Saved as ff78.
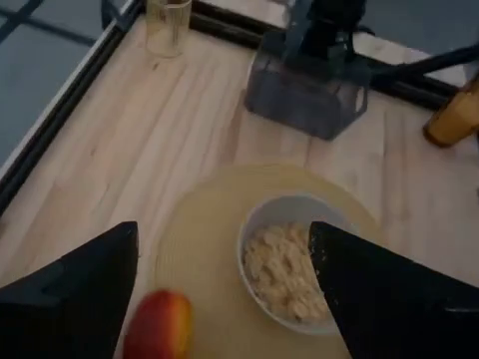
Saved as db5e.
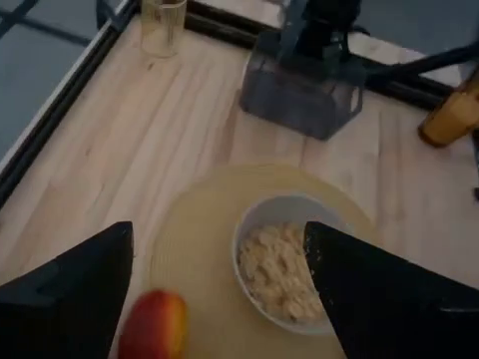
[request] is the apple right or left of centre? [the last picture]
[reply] left
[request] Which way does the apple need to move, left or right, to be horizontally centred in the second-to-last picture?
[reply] right
